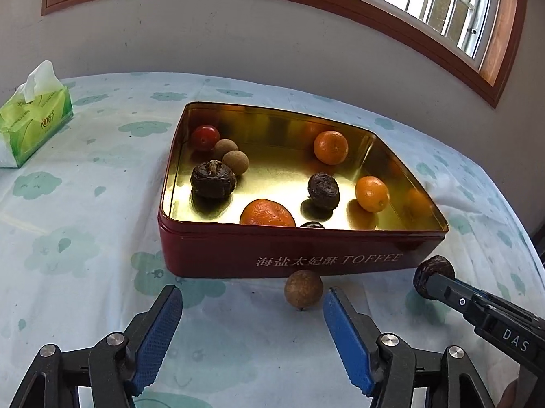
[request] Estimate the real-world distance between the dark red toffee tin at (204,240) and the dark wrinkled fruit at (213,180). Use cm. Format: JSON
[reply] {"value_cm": 7.9}
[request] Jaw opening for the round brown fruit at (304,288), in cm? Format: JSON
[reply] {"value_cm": 2.5}
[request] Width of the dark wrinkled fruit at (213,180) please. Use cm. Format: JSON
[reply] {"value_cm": 3.8}
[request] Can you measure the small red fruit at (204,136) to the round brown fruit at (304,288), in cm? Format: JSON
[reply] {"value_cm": 17.7}
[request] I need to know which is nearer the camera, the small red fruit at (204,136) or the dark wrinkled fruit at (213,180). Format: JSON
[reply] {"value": "dark wrinkled fruit"}
